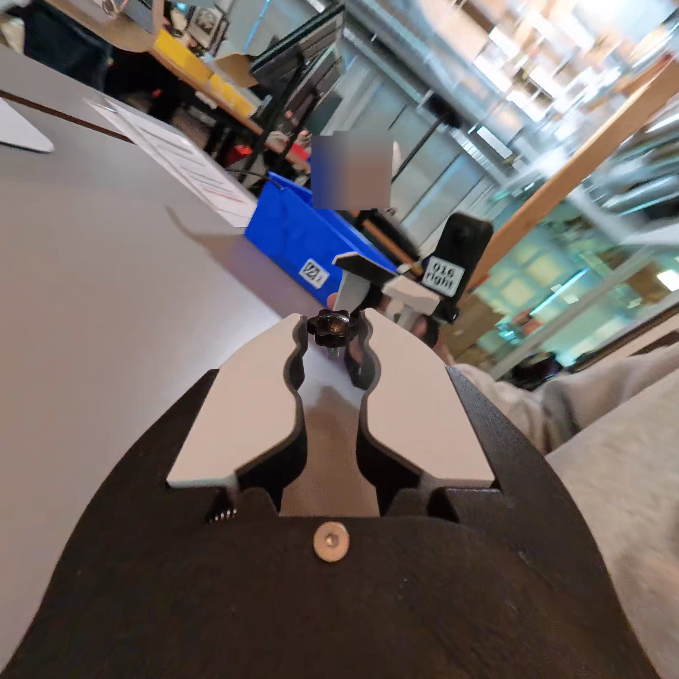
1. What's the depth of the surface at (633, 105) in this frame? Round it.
About 217 centimeters from the camera.
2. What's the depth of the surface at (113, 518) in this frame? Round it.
About 6 centimeters from the camera.
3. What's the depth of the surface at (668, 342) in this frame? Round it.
About 70 centimeters from the camera.
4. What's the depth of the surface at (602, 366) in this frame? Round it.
About 36 centimeters from the camera.
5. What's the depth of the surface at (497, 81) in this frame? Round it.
About 359 centimeters from the camera.
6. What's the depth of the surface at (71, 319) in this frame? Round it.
About 18 centimeters from the camera.
